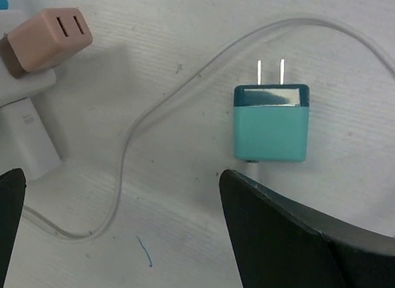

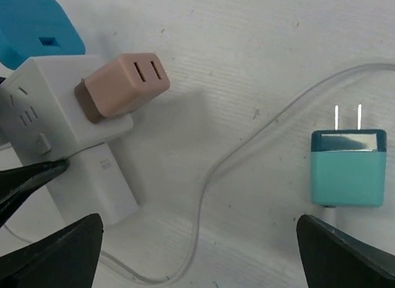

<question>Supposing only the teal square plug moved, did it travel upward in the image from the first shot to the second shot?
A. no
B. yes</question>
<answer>A. no</answer>
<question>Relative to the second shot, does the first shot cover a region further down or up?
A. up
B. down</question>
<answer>B. down</answer>
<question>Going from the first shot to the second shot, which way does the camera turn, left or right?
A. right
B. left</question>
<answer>B. left</answer>
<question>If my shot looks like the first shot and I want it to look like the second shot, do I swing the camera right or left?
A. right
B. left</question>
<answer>B. left</answer>
